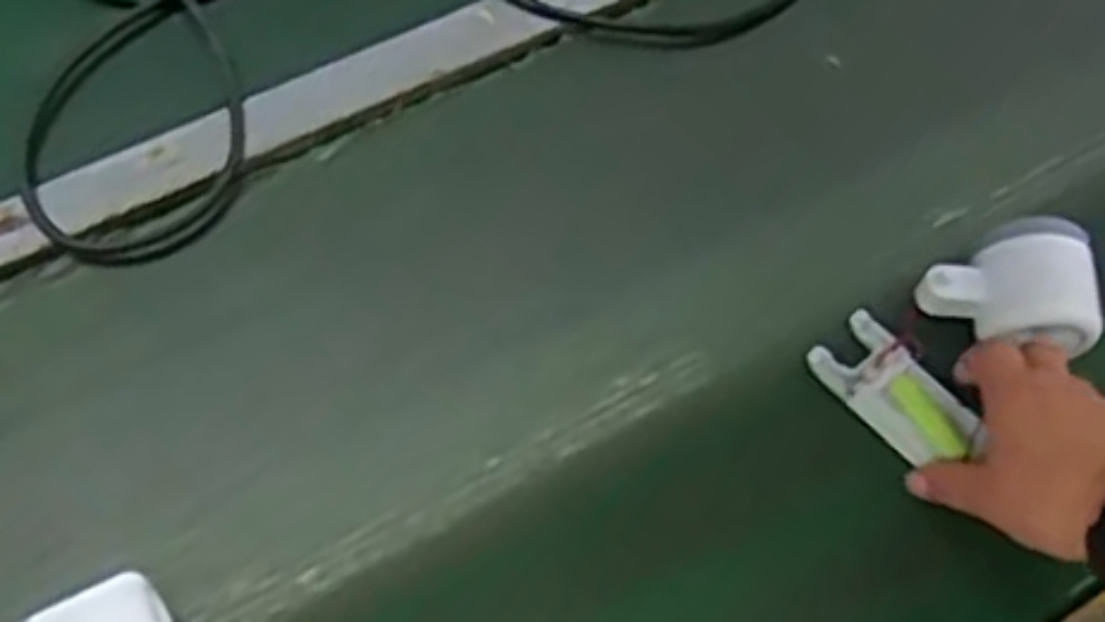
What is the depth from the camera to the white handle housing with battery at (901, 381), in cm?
64.5
